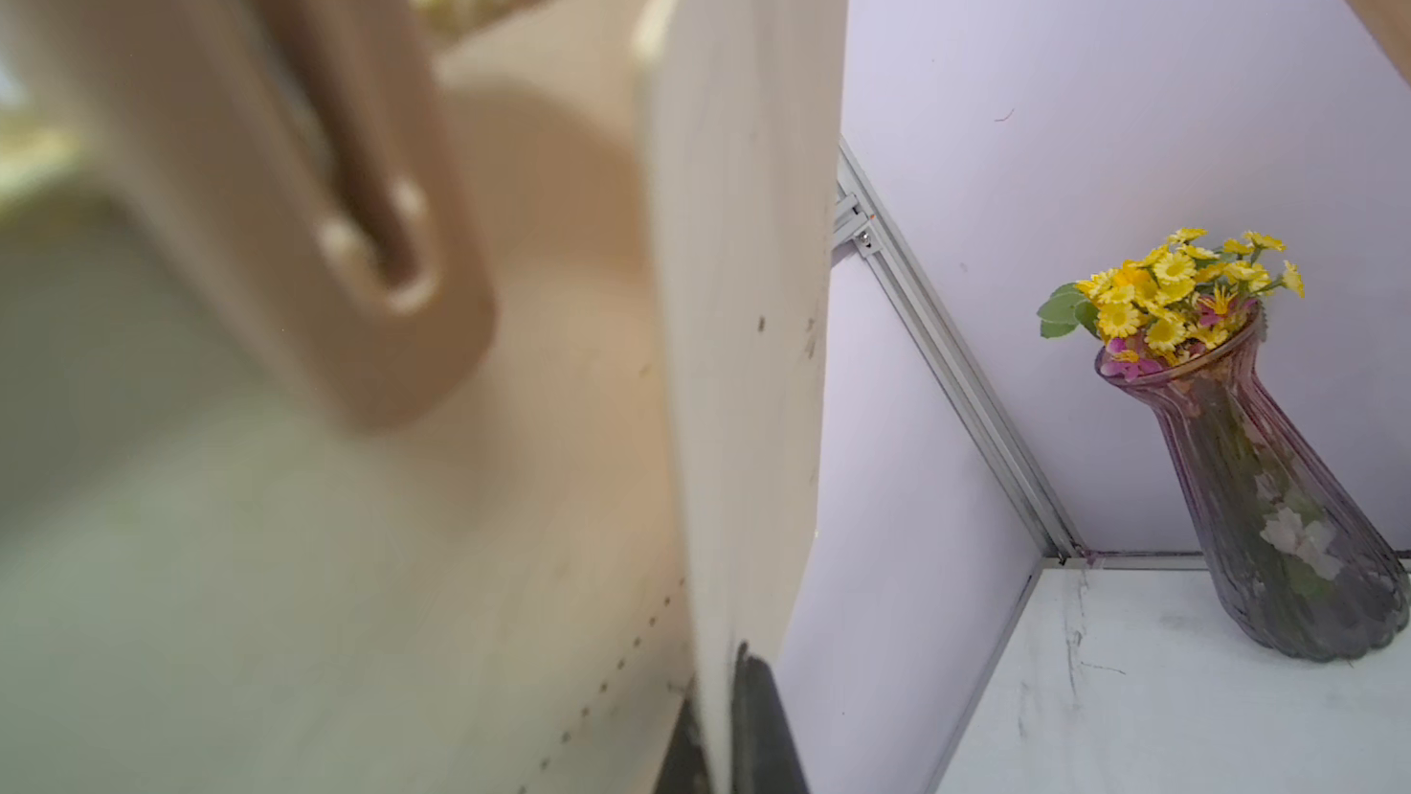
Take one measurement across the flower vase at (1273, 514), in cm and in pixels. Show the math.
Actual size: about 21.0 cm
Edge pixels: (1189, 360), (1352, 657)
Size in the image = sqrt((1352 - 1189)^2 + (657 - 360)^2) = 339 px
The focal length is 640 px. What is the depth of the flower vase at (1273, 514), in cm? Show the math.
Depth = focal length * actual size / size in the image = 640 * 21.0 / 339 = 39.6 cm
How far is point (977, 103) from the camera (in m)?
0.531
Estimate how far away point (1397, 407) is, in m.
0.447
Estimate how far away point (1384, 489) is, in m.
0.476
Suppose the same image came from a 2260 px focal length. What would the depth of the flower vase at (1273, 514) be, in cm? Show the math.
Depth = focal length * actual size / size in the image = 2260 * 21.0 / 339 = 140.0 cm
